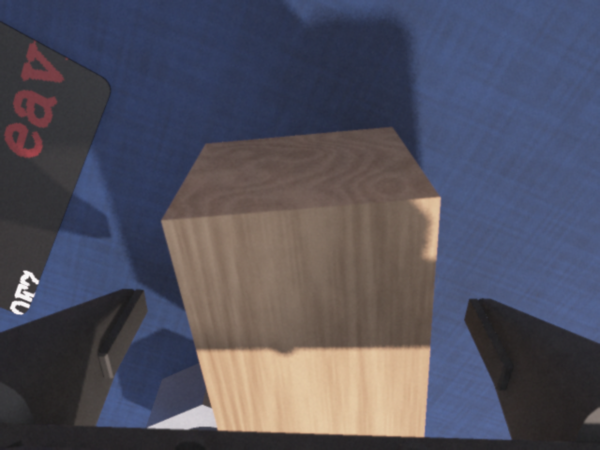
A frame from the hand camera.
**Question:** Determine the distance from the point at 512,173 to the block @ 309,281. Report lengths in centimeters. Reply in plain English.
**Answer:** Close to 7.3 cm.

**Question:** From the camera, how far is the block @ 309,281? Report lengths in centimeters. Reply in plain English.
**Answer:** That's 8.5 cm.

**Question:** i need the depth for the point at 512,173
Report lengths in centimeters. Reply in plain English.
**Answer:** Maybe 12.2 cm.

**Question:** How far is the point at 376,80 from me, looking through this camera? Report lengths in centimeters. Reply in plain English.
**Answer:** About 11.0 cm.

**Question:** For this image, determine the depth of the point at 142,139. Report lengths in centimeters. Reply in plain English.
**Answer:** Depth: 11.7 cm.

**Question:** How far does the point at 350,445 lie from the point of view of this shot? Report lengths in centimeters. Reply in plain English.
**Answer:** About 7.1 cm.

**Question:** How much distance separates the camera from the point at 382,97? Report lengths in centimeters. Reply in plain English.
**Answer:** It's 11.2 cm away.

